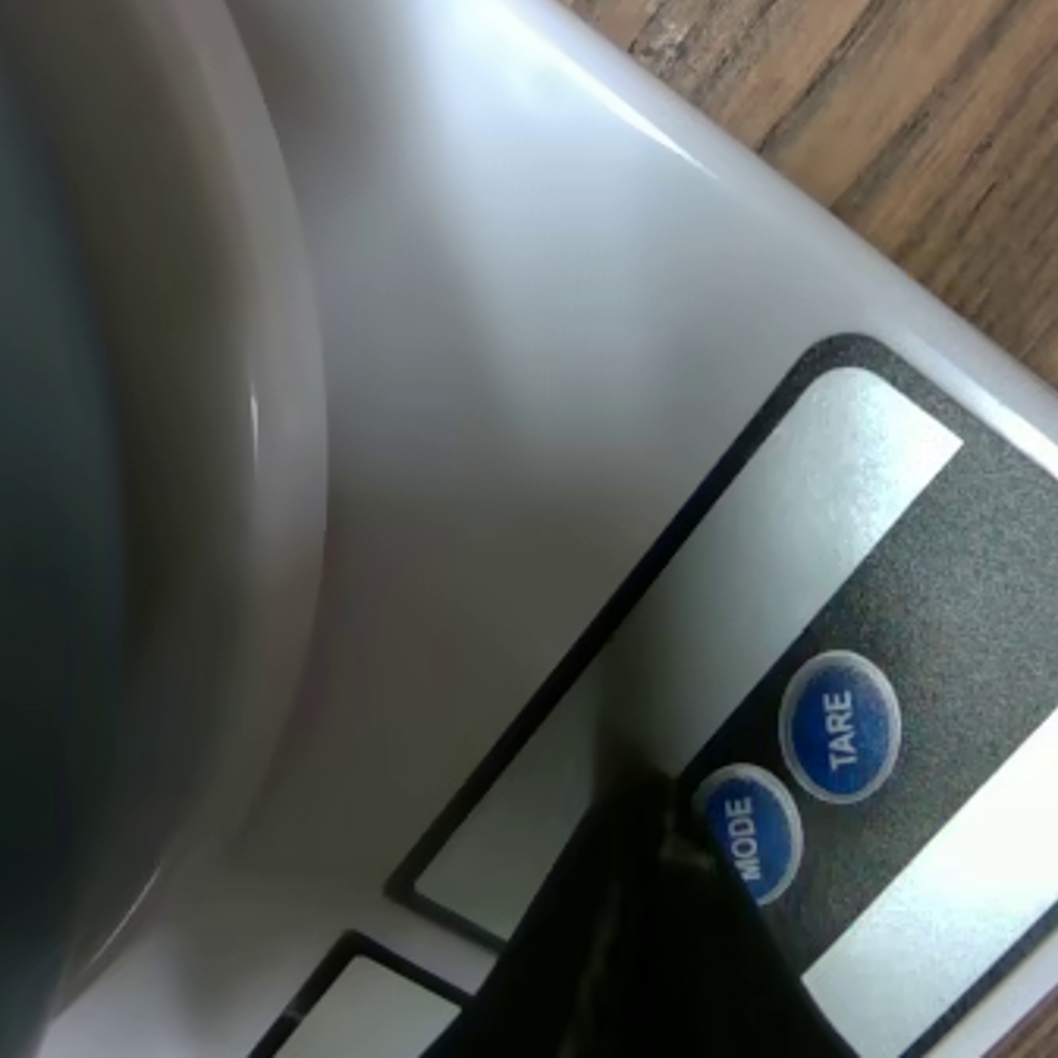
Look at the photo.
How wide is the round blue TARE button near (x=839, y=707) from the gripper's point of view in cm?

1.1 centimetres

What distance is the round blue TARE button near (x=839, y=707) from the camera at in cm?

9.3 centimetres

